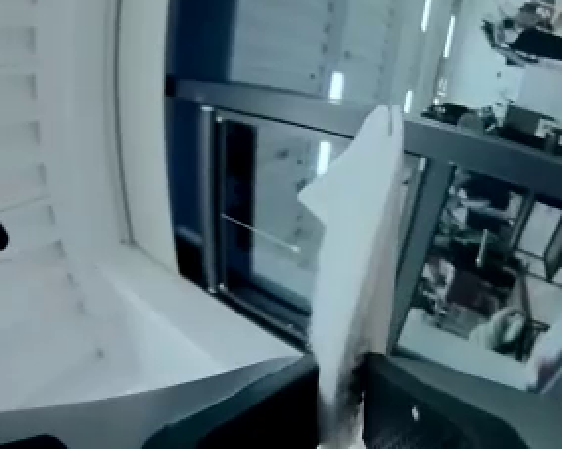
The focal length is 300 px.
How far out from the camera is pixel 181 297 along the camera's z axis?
55.51 inches

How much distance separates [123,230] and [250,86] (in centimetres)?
123.7

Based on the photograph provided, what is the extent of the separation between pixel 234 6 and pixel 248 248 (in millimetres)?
1091

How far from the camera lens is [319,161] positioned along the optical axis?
91.0cm

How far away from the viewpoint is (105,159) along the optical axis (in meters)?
1.50

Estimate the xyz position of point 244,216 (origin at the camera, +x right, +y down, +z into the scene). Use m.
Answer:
(-0.148, -0.031, 1.224)

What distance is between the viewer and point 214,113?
1061 millimetres

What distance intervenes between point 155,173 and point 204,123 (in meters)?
0.40

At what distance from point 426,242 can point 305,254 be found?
1.547 ft

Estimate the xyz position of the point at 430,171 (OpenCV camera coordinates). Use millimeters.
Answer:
(367, -134, 676)

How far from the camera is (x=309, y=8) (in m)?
2.68

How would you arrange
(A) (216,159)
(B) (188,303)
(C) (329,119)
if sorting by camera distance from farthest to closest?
(B) (188,303) → (A) (216,159) → (C) (329,119)

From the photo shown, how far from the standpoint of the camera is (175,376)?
1527mm

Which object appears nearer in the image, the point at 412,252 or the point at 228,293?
the point at 412,252

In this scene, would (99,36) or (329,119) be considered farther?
(99,36)

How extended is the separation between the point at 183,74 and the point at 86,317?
5.951 feet

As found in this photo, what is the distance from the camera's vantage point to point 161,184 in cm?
132.2

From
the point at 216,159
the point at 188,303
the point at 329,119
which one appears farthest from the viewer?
the point at 188,303

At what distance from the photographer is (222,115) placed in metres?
1.04

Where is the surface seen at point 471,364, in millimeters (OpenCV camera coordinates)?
(788, 613, 1046)

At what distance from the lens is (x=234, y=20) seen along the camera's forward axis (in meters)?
1.23

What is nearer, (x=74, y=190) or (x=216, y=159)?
(x=216, y=159)

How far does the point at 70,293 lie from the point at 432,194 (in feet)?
7.30
